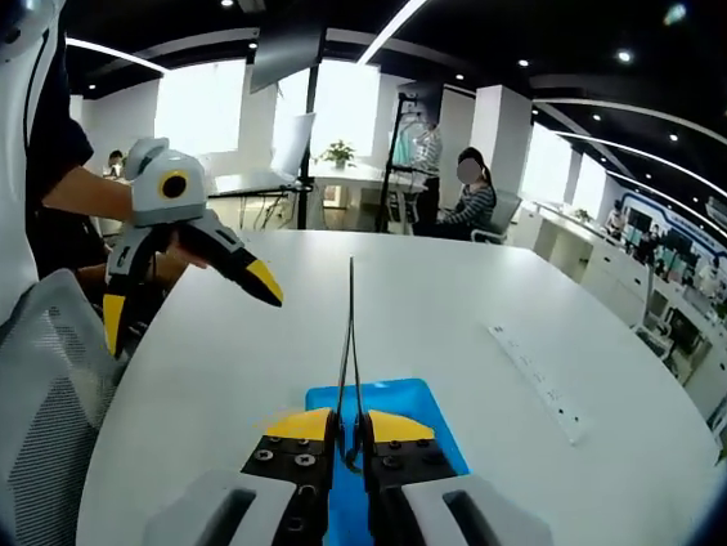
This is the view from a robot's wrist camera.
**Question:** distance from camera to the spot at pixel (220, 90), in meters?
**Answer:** 3.197 m.

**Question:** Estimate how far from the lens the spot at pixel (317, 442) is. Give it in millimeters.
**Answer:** 76 mm.

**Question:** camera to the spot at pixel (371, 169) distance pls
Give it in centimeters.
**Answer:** 320.2 cm.

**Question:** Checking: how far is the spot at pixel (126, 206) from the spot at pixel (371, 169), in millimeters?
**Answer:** 3252 mm.

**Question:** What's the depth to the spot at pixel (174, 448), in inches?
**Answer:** 6.9 in.

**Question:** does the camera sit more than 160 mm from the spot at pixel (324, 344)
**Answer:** Yes.

